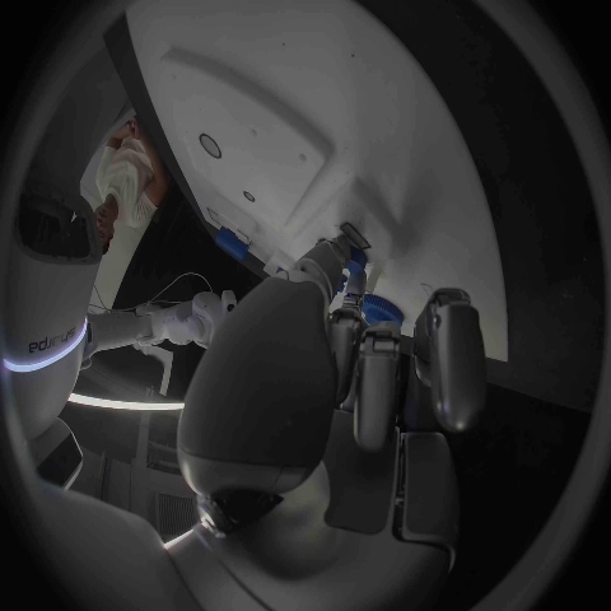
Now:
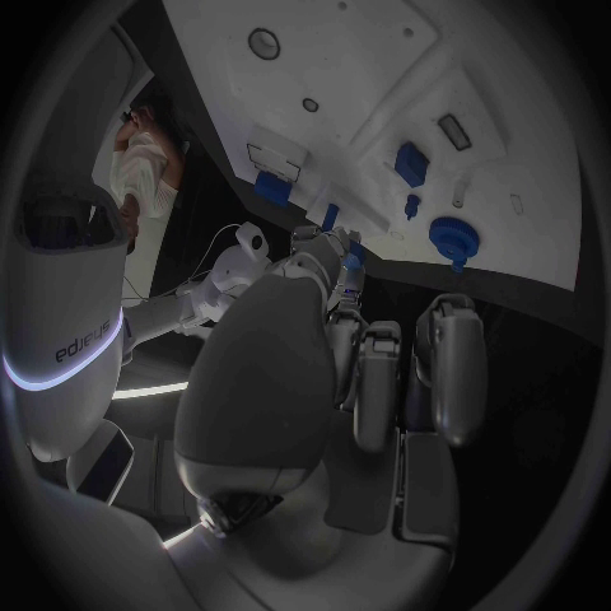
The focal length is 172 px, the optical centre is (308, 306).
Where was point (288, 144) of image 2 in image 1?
[241, 214]
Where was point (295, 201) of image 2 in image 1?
[255, 254]
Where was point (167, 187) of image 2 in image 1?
[148, 201]
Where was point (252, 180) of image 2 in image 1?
[218, 227]
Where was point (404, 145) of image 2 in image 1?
[321, 238]
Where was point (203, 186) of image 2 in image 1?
[182, 208]
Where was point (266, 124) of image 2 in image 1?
[224, 194]
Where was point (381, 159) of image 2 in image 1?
[307, 245]
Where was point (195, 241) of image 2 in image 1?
[166, 261]
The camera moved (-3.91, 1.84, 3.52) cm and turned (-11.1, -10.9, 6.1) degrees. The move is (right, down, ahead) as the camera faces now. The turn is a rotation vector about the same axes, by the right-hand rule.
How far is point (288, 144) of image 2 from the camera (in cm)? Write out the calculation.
In image 1: (241, 214)
Lens distortion: too large to triangulate
Depth by eye: about 15.9 cm
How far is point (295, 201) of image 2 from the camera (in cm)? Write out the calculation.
In image 1: (255, 254)
Lens distortion: too large to triangulate
Depth by eye: about 32.7 cm
